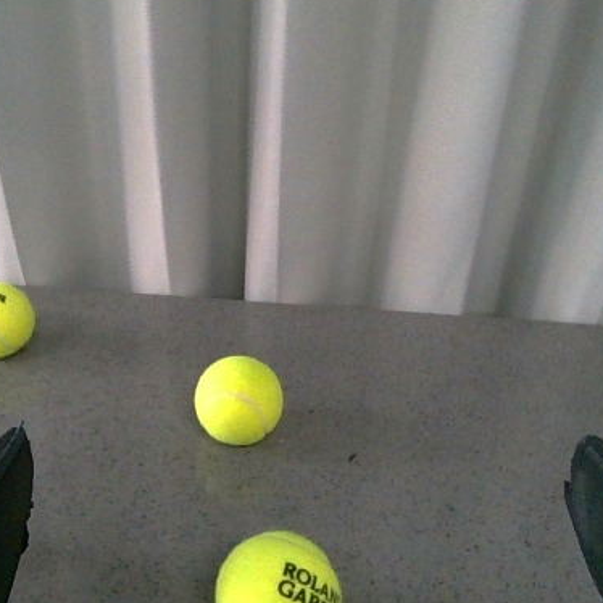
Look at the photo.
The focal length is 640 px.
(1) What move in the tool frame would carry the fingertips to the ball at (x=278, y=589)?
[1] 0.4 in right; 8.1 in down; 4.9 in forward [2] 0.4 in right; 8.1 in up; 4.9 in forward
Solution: [1] 0.4 in right; 8.1 in down; 4.9 in forward
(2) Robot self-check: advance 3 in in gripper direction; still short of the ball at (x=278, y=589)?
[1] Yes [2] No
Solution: [1] Yes
